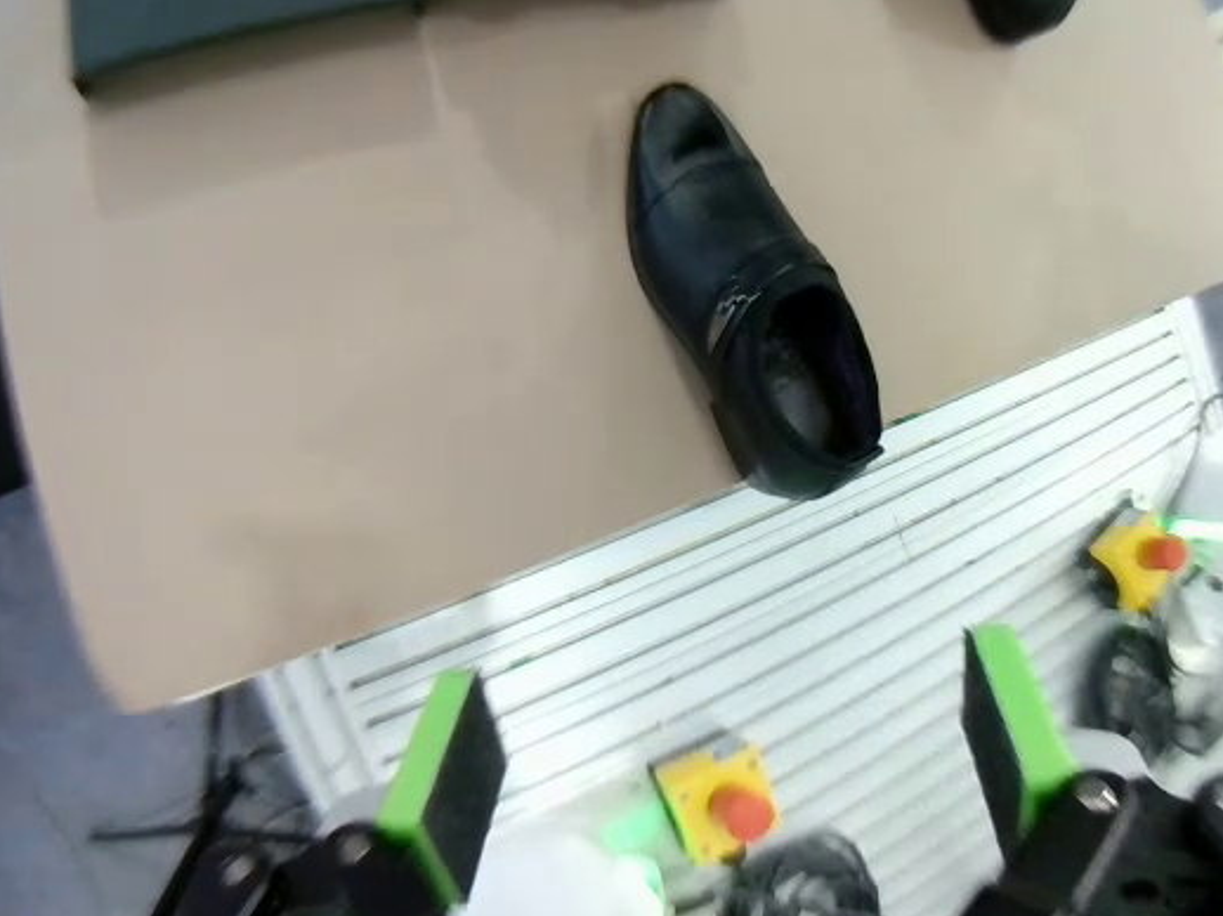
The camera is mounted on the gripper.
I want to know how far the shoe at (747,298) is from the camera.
About 46.4 cm.
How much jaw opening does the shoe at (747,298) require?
About 10.5 cm.
